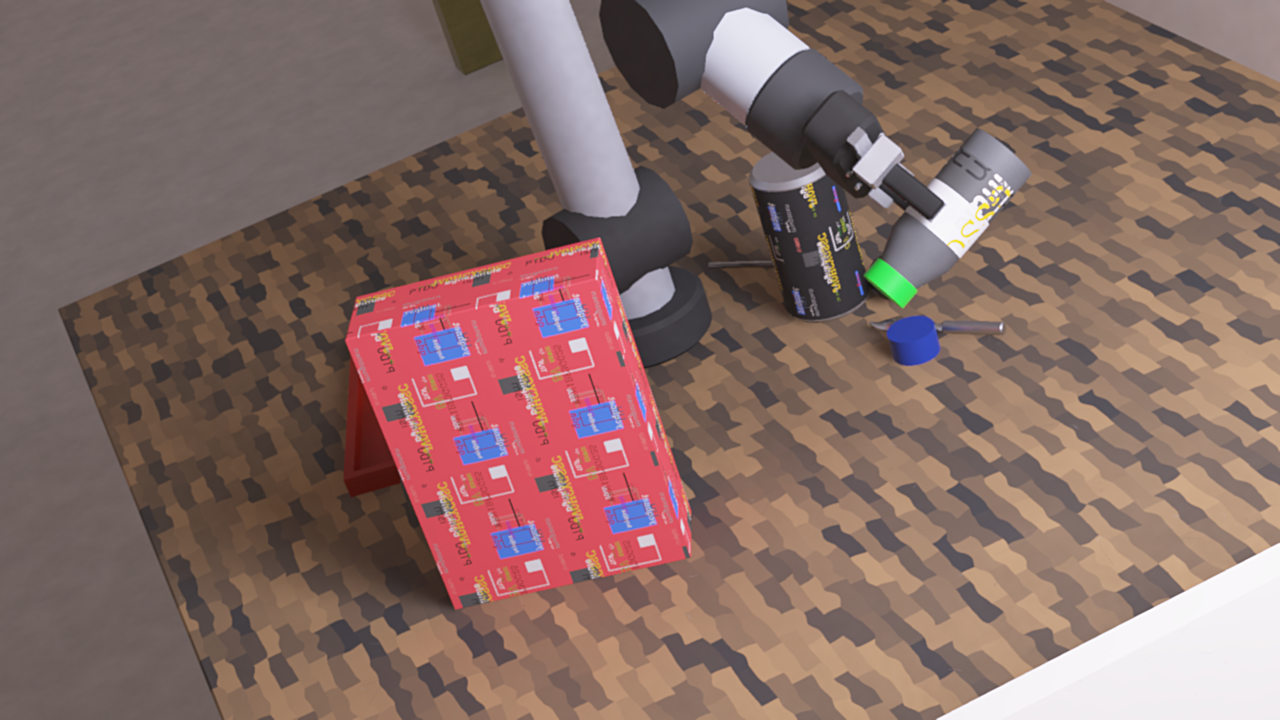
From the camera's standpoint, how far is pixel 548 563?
1501 millimetres

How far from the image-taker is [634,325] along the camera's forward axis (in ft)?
5.612

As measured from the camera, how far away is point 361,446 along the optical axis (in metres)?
1.738

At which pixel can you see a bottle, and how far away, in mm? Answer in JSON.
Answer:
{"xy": [957, 225], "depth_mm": 1298}

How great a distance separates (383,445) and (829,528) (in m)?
0.407

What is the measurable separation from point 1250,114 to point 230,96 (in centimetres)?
300.3

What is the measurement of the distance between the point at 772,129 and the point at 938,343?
34.8cm

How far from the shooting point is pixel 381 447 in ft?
5.669

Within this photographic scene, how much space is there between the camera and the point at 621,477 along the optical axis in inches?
57.66

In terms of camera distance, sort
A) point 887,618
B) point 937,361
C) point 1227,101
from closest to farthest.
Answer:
point 887,618 → point 937,361 → point 1227,101

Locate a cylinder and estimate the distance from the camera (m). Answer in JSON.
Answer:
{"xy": [913, 340], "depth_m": 1.609}

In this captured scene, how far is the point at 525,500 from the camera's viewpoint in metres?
1.475

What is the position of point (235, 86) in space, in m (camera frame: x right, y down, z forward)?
(-0.807, -0.546, 4.522)

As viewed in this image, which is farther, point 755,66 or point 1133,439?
point 1133,439

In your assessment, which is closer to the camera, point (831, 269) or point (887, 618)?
point (887, 618)

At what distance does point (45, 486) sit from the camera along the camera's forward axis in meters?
3.332

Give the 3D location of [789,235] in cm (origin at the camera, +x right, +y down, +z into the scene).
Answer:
(11.0, -9.2, 166.5)

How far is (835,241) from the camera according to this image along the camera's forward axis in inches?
65.80

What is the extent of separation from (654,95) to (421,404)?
248 millimetres
